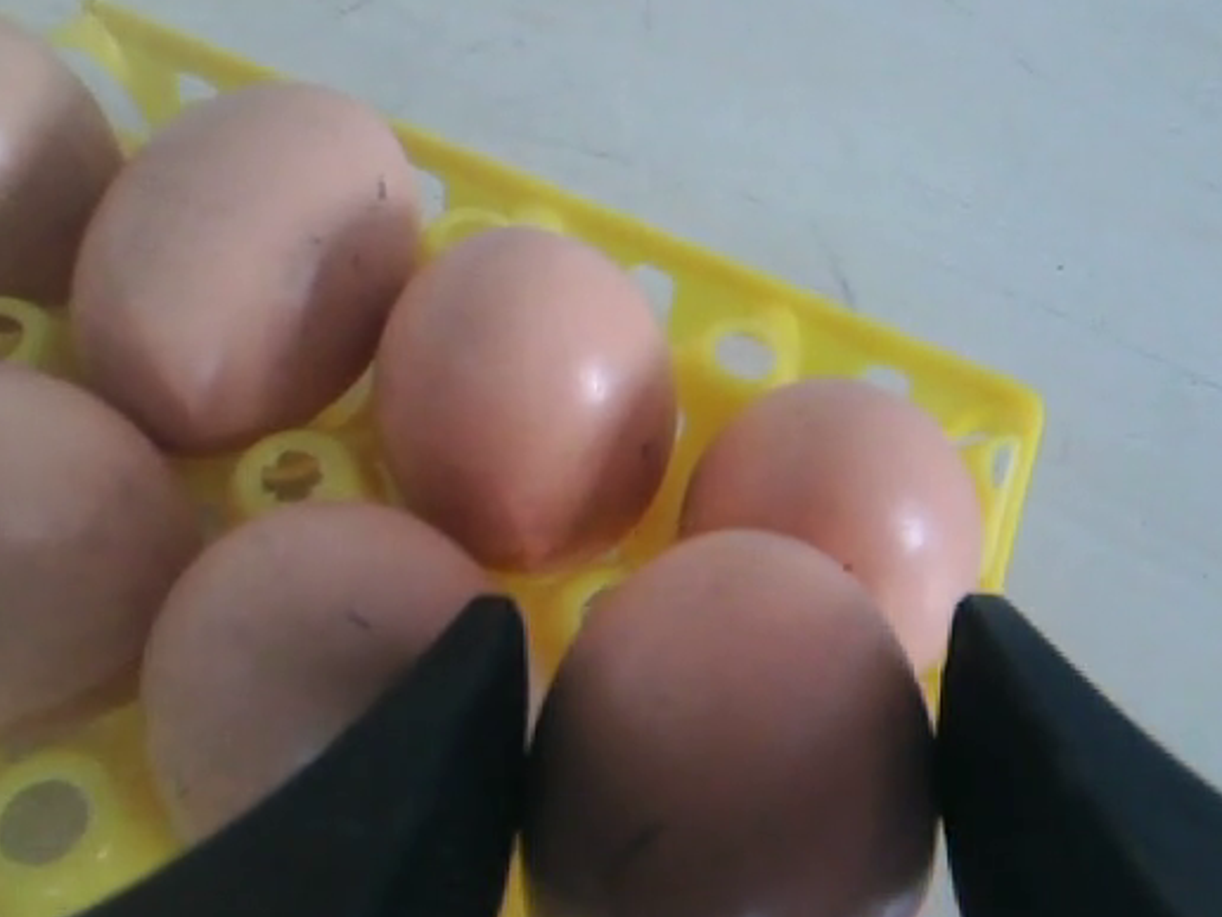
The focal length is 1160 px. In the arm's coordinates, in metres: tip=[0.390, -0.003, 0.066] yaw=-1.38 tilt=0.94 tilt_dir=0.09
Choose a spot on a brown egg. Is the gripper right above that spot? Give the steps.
Brown egg: at (732, 776)
Going straight down, the gripper lands at: (739, 677)
Offset right in the image ≈ -0.003 m
Offset up in the image ≈ -0.014 m
Image right, in the arm's axes = (cos(yaw), sin(yaw)) = (cos(-1.38), sin(-1.38)) = (0.190, -0.982)
Image up, in the arm's axes = (-sin(yaw), cos(yaw)) = (0.982, 0.190)
Move = offset right × image right + offset up × image up = -0.003 × (0.190, -0.982) + (-0.014) × (0.982, 0.190) = (-0.014, 0.000) m
Goal = tip + move = (0.390, -0.003) + (-0.014, 0.000) = (0.376, -0.003) m
Length of the move = √((-0.014)² + 0.000²) = 0.014 m
Lined up (within 0.02 m)? 0.014 < 0.02, so yes
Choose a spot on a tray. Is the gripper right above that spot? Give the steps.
Tray: at (998, 418)
Going straight down, the gripper lands at: (739, 677)
Offset right in the image ≈ 0.056 m
Offset up in the image ≈ 0.071 m
Image right, in the arm's axes = (cos(yaw), sin(yaw)) = (cos(-1.38), sin(-1.38)) = (0.190, -0.982)
Image up, in the arm's axes = (-sin(yaw), cos(yaw)) = (0.982, 0.190)
Move = offset right × image right + offset up × image up = 0.056 × (0.190, -0.982) + 0.071 × (0.982, 0.190) = (0.080, -0.042) m
Goal = tip + move = (0.390, -0.003) + (0.080, -0.042) = (0.470, -0.045) m
Length of the move = √(0.080² + (-0.042)²) = 0.090 m
Lined up (within 0.02 m)? 0.090 ≥ 0.02, so no
